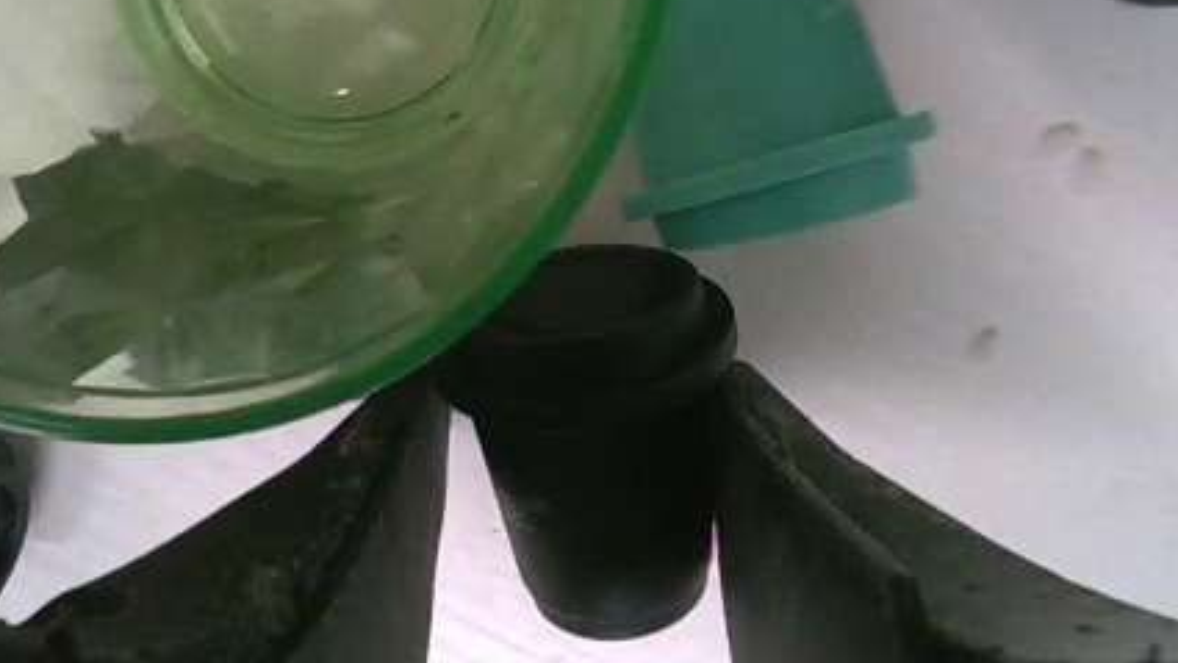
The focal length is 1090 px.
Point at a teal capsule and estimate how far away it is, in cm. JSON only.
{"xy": [766, 67], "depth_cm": 11.1}
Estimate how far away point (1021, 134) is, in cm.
13.7
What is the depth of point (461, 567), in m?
0.153
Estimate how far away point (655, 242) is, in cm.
14.1
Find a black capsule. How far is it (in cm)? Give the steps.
Location: (597, 445)
Opposite edges: (498, 490), (723, 389)
Apparent span = √((723 - 498)² + (490 - 389)²) = 247 px
Real span ≈ 2.8 cm
Distance from the camera = focal length × real span / apparent span = 1090 × 2.8 / 247 = 12.4 cm
